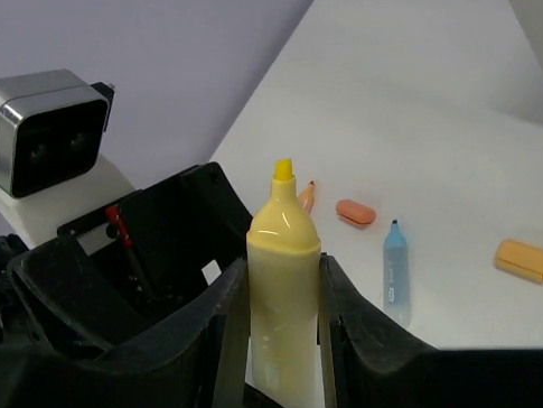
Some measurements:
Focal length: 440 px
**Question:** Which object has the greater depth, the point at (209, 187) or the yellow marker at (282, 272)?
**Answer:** The point at (209, 187).

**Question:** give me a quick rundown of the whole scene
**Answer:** A black gripper is holding a yellow marker upright in front of a white table. Several small items lie on the table, including a blue marker-like item and some reddish and orange ones. Part of a device with a dark front panel and silver casing shows at the left.

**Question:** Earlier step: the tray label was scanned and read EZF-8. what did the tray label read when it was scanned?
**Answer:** The tray label read EZF-8.

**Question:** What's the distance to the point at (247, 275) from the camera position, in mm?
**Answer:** Approximately 139 mm.

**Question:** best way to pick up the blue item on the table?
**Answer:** Grip the barrel, avoid the tip

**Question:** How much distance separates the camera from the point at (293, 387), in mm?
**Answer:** Approximately 154 mm.

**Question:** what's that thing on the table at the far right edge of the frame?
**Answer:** A yellow-orange block

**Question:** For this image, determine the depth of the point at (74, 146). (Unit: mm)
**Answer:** Approximately 192 mm.

